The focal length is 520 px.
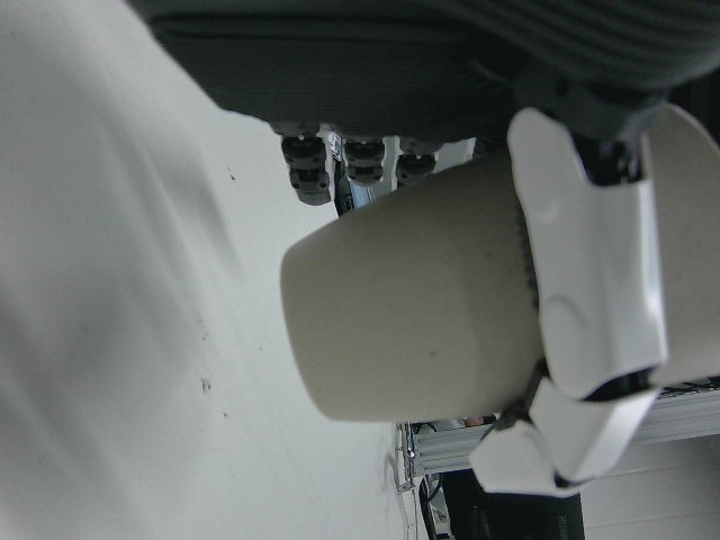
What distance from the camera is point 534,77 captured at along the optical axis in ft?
0.248

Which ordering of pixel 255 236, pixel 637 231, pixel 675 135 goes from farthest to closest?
pixel 255 236, pixel 675 135, pixel 637 231

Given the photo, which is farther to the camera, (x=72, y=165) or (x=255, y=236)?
(x=255, y=236)

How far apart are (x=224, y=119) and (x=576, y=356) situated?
29.8 cm

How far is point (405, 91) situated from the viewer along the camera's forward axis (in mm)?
84

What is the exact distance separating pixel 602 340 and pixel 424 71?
0.048m

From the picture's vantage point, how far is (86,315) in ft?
0.561

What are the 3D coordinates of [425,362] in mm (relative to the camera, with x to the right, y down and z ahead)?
(13, 20, 108)

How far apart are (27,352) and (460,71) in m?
0.138

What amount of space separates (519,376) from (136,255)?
6.29 inches

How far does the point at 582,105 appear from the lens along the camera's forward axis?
0.231 feet

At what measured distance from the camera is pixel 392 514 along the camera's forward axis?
0.638 meters

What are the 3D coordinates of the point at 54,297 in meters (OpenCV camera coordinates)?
(-0.094, 0.009, 0.159)

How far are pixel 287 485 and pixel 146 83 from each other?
0.779 ft

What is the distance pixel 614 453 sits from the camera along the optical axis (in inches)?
3.53

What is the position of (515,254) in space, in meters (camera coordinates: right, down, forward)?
(0.030, -0.003, 0.103)

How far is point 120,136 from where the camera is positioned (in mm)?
211

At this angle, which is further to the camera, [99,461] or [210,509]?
[210,509]

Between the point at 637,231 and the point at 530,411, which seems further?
the point at 530,411

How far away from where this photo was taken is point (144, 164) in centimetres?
22.6

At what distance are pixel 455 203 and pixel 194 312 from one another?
169mm

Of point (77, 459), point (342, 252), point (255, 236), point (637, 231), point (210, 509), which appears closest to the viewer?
point (637, 231)

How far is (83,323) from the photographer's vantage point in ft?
0.554
